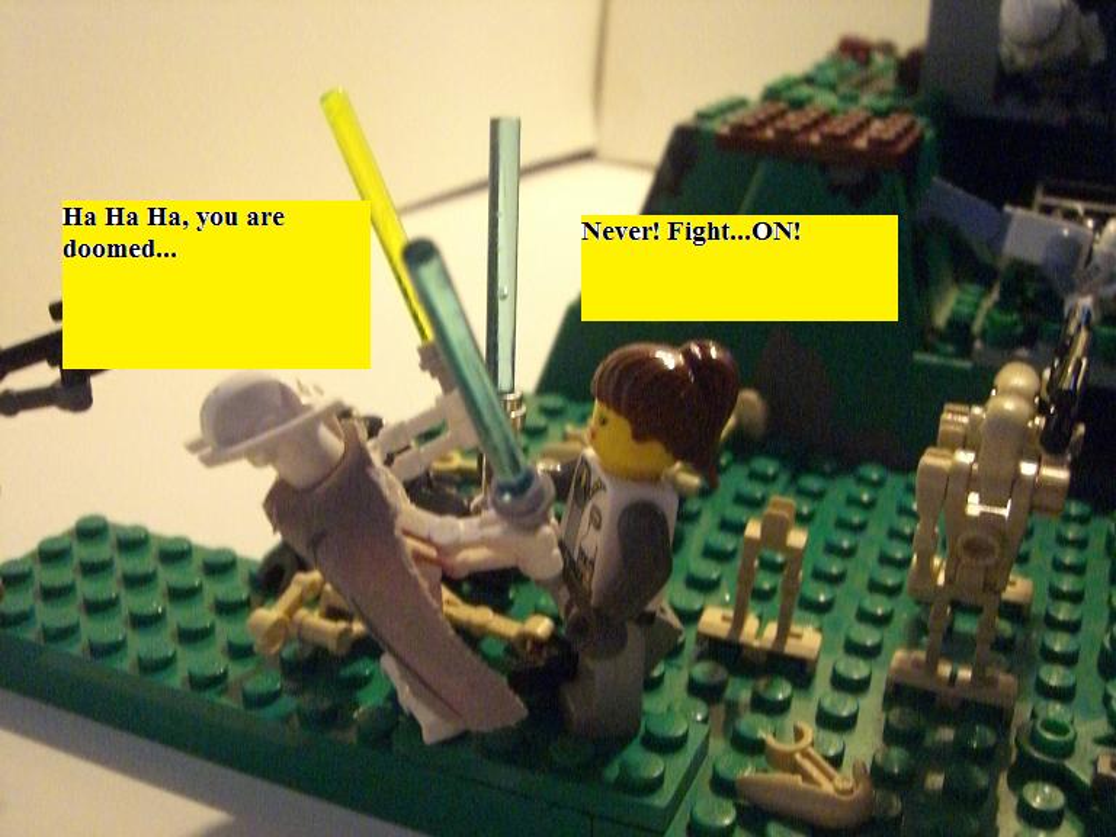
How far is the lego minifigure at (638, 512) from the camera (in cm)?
13.8
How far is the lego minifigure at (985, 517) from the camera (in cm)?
14.7
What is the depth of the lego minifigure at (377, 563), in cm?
13.8
